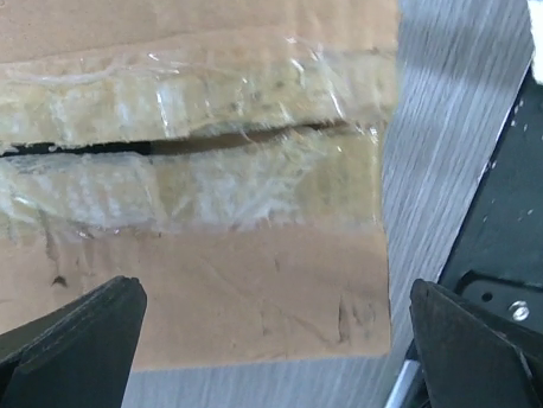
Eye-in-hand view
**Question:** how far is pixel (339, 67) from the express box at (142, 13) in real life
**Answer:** Just about 5.4 centimeters.

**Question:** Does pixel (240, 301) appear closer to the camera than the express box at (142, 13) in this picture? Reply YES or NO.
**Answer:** NO

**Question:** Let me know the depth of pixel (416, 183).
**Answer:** Looks like 24.6 centimeters.

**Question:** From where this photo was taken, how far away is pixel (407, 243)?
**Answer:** Roughly 26.0 centimeters from the viewpoint.

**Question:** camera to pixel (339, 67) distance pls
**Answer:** Looks like 12.7 centimeters.

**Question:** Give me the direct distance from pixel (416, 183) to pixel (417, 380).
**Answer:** Looks like 13.6 centimeters.

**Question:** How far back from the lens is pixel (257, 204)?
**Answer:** 14.3 centimeters.

